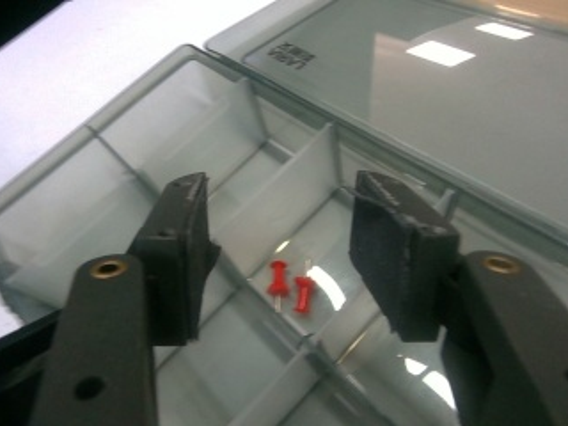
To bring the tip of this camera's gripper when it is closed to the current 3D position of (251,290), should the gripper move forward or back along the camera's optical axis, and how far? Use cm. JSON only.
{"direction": "forward", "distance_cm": 4.4}

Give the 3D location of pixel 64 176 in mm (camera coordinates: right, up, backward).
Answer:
(-106, 18, -178)

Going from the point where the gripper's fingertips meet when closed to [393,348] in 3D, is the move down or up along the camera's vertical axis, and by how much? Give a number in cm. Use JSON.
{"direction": "down", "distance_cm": 4.2}

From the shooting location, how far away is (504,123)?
17.9 centimetres

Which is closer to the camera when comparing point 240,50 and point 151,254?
point 151,254

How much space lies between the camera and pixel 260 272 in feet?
0.53

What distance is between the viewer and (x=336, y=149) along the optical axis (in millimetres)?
155

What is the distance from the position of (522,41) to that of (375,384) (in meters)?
0.18

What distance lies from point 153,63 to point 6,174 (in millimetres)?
122

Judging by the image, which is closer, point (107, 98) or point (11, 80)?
point (107, 98)

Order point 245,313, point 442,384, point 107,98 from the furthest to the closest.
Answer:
point 107,98 > point 245,313 > point 442,384

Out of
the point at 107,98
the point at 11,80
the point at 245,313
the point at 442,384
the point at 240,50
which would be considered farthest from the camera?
the point at 11,80

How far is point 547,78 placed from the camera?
0.19 meters

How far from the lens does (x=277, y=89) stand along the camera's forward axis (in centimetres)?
16.2

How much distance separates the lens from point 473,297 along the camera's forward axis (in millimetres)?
67

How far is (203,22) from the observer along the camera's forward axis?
27.3cm

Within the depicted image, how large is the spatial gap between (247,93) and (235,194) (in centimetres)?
4.9

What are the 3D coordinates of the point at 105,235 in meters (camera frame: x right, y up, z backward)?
(-0.075, -0.009, -0.156)

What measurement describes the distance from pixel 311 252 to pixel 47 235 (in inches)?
5.17

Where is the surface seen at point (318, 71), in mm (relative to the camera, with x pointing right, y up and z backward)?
(19, 80, -220)

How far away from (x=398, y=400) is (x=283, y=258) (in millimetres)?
67

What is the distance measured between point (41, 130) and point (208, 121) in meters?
0.16

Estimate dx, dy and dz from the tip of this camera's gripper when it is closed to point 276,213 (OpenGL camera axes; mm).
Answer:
(-3, 6, -36)

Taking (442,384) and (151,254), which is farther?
(442,384)

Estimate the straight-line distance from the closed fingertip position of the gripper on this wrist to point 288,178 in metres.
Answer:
0.04

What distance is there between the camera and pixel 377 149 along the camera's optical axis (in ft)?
0.47

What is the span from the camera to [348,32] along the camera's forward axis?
0.761 feet
